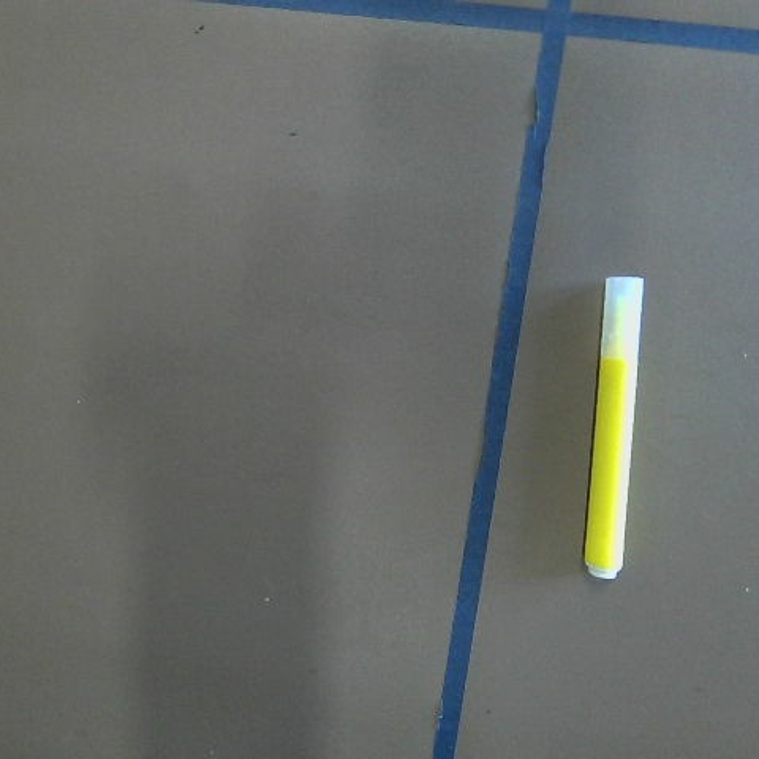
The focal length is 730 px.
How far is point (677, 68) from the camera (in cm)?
31.7
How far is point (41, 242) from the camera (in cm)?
35.1
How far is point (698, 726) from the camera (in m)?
0.333
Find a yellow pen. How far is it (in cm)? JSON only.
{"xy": [625, 291], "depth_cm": 31.6}
